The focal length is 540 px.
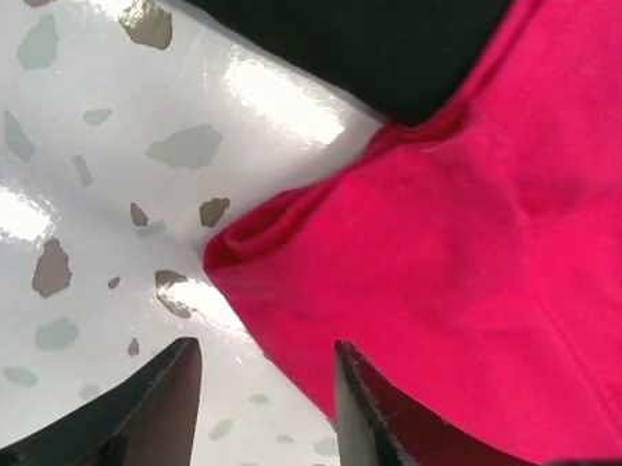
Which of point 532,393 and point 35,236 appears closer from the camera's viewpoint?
point 35,236

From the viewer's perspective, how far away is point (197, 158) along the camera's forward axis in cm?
18.4

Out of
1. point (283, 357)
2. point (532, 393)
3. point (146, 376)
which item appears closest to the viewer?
point (146, 376)

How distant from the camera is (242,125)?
18.6 centimetres

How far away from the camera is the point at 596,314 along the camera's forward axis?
0.255m

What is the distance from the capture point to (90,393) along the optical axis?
194mm

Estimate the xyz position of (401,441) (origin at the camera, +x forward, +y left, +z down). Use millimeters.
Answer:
(79, -13, 31)

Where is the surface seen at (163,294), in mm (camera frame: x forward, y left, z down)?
(193, 53, 22)

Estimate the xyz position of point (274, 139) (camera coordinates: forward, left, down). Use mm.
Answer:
(191, 13, -33)

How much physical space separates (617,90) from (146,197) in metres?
0.170

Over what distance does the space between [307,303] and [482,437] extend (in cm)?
11.8

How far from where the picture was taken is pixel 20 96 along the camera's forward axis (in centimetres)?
16.3

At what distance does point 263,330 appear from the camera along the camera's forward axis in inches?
8.09

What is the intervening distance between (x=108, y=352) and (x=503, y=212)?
0.502 feet

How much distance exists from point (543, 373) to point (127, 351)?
18.7 cm

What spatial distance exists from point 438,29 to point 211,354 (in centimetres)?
13.9

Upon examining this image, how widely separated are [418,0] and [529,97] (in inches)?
2.02

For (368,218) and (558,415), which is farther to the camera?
(558,415)

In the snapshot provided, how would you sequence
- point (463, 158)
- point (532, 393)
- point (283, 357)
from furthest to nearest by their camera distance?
1. point (532, 393)
2. point (283, 357)
3. point (463, 158)

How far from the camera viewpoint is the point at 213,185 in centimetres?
18.8

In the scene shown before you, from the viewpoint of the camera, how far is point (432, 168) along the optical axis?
191 mm

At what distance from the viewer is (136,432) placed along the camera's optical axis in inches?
3.27

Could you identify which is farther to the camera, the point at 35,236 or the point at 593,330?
the point at 593,330
